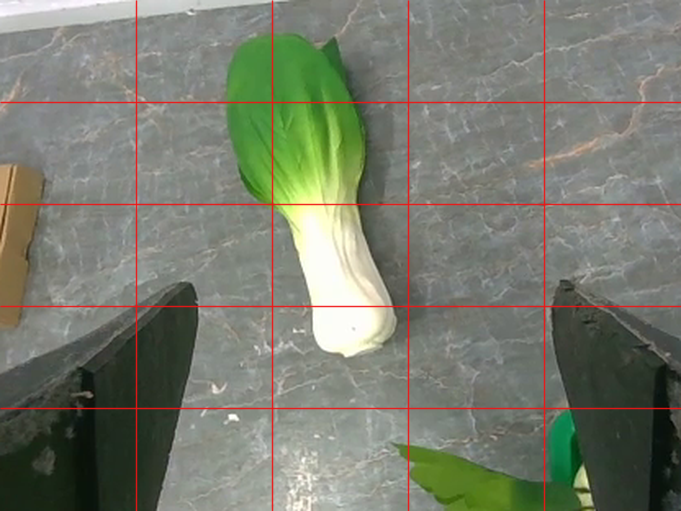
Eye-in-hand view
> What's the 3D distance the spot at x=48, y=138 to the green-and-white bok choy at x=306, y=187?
about 11.5 inches
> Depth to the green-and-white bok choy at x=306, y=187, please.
about 17.0 inches
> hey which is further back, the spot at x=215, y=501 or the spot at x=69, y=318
the spot at x=69, y=318
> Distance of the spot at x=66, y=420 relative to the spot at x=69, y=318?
about 18.7 inches
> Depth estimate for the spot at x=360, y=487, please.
about 16.9 inches
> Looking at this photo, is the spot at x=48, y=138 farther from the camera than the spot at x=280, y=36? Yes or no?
yes
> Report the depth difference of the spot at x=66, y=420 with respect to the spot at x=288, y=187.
about -13.6 inches
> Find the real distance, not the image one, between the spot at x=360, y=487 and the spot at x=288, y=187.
about 8.1 inches
